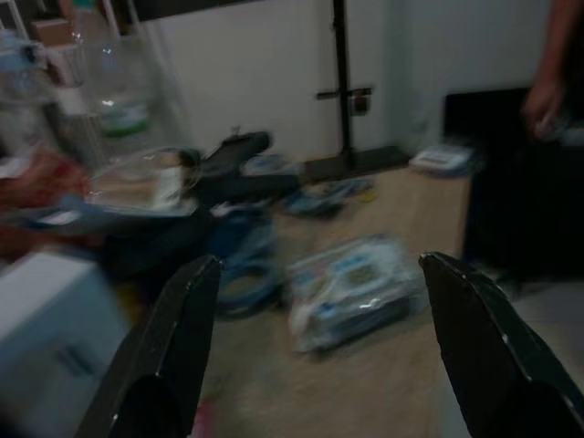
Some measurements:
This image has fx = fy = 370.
Pick the nearer of the point at x=209, y=288 and the packet near x=351, y=287. The point at x=209, y=288 is closer.
Quick one: depth of the point at x=458, y=287? A rough figure will do. Estimated at 0.09 metres.
What's the z-distance of the point at x=481, y=302 from the camera? A rough figure will do. The point at x=481, y=302 sits about 0.08 metres away.
Let me know whether the point at x=84, y=271 is farther from the camera than 0.3 metres. (yes/no) No
